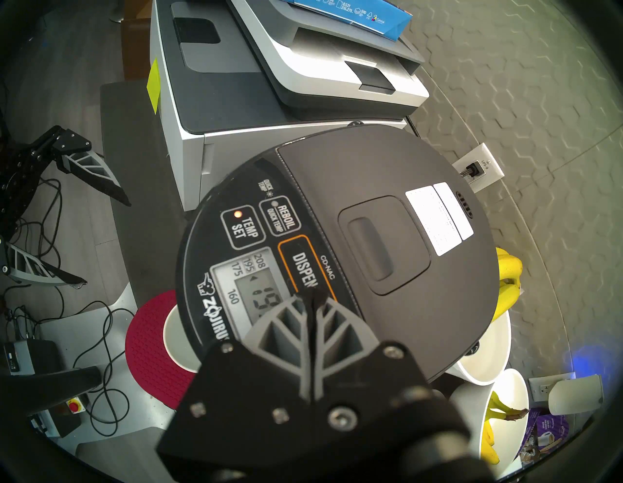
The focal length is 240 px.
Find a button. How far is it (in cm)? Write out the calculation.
Location: (243, 227)
Opposite edges: (226, 232), (259, 220)
Size in the image = √((259 − 226)² + (232 − 220)²) = 35 px
Real size ≈ 1.9 cm
Depth = focal length × real size / size in the image = 240 × 1.9 / 35 = 13.0 cm
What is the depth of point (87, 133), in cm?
118.4
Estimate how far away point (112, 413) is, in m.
0.735
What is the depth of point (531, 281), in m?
0.390
